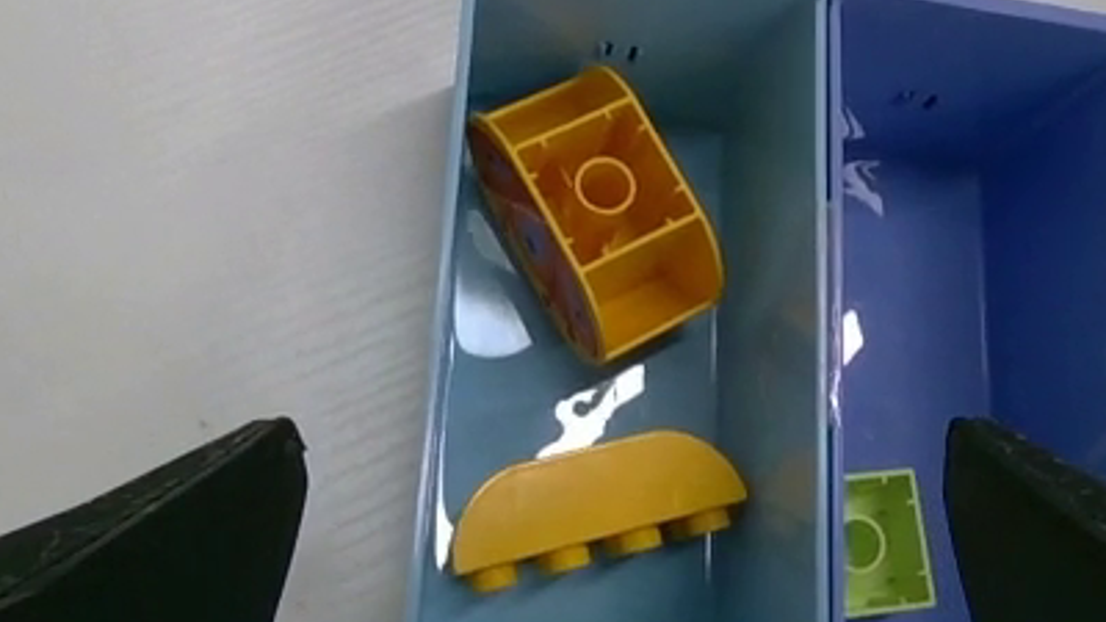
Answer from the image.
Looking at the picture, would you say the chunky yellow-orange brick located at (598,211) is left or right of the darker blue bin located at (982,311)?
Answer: Left
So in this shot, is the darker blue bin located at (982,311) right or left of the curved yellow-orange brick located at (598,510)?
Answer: Right
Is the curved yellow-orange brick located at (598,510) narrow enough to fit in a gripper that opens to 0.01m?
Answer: No
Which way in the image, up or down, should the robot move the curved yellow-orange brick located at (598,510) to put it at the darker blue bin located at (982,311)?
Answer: Up
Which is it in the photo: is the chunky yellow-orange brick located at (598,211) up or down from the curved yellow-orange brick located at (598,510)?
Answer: Up
